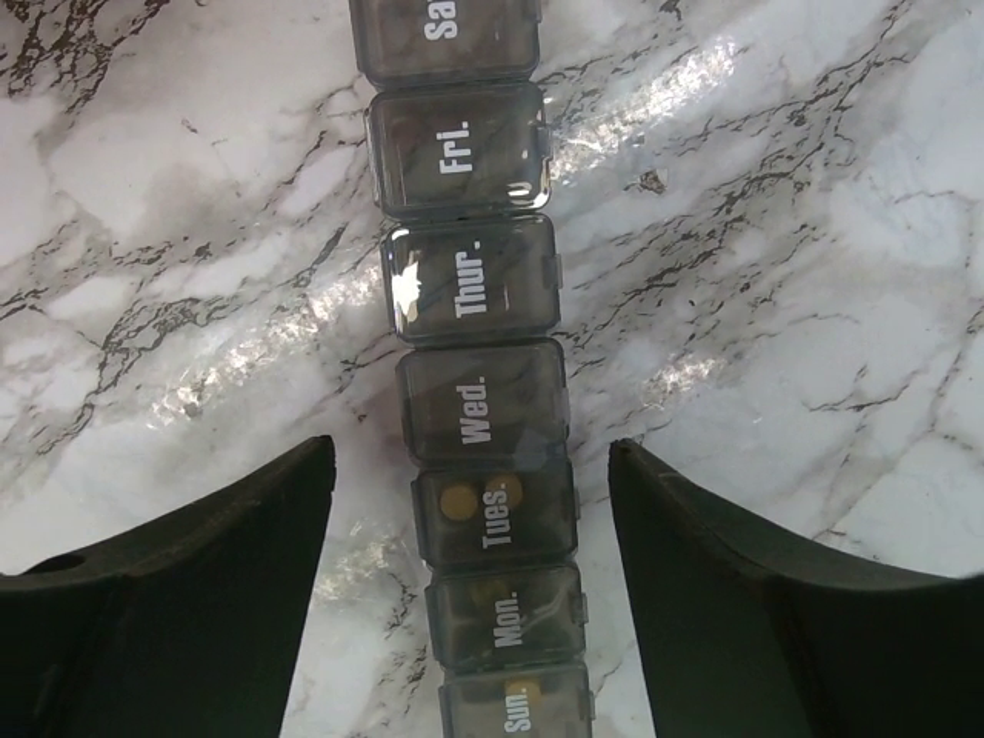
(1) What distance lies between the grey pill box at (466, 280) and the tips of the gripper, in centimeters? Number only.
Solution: 4.3
